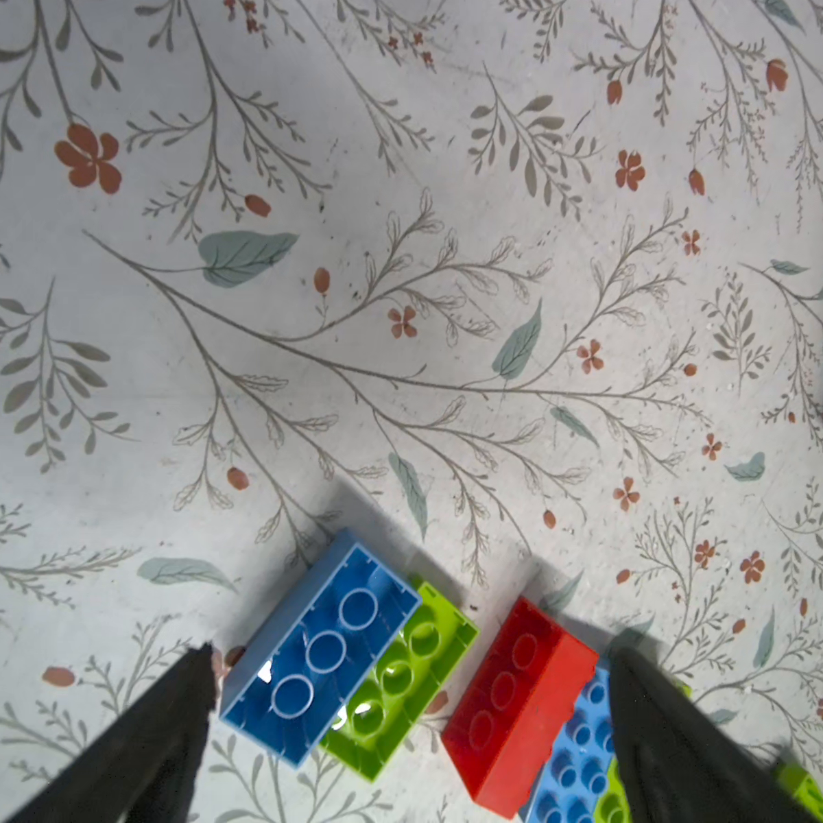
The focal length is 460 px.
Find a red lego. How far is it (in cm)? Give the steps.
Position in the image: (515, 707)
Edge pixels: (470, 684), (558, 731)
Apparent size = sqrt((558 - 470)**2 + (731 - 684)**2) = 100 px
True size ~ 3.7 cm
Depth = focal length * true size / apparent size = 460 * 3.7 / 100 = 17.0 cm
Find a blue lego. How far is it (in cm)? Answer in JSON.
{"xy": [323, 638], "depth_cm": 15.4}
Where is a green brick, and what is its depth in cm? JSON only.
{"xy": [396, 693], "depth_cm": 16.8}
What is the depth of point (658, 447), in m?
0.22
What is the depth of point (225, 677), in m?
0.15
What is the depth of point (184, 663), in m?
0.09
